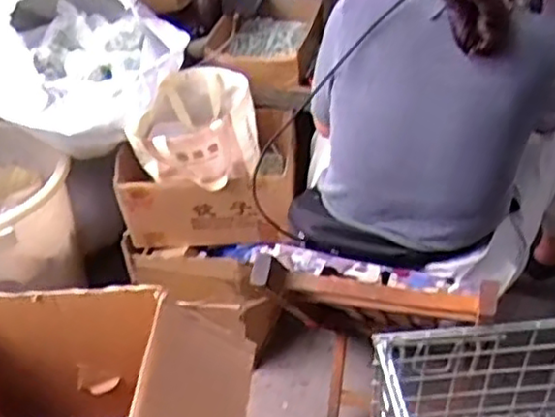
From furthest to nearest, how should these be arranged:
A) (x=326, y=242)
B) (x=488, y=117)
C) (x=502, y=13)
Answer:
1. (x=326, y=242)
2. (x=488, y=117)
3. (x=502, y=13)

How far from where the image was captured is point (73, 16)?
1.495 meters

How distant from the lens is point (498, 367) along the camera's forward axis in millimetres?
970

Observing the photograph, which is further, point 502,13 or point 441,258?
point 441,258

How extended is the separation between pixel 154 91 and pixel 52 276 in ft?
1.486

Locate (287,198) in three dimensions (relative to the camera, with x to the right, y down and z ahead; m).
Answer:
(0.019, -0.020, 1.354)

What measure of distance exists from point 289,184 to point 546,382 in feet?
1.975

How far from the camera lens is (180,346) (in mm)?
1098

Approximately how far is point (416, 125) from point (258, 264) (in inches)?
12.59

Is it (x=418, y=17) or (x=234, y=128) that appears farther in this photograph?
(x=234, y=128)

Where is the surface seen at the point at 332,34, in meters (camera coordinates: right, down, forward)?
(0.086, -0.270, 1.083)

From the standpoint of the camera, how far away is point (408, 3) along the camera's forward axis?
3.363 ft

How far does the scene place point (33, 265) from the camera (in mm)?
1463

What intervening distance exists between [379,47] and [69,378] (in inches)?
31.56

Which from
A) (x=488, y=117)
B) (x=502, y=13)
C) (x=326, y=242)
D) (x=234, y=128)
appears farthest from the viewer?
(x=234, y=128)

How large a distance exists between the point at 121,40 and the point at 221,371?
2.461 ft

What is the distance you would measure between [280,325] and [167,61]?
0.613 metres

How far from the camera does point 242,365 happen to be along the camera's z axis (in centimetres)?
118.0

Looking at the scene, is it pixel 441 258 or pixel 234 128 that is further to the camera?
pixel 234 128

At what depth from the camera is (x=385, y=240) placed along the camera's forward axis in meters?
1.128

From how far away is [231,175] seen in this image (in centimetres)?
141.9

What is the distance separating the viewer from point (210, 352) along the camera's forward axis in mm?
1145

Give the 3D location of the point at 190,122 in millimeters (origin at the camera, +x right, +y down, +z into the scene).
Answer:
(-182, -179, 1466)
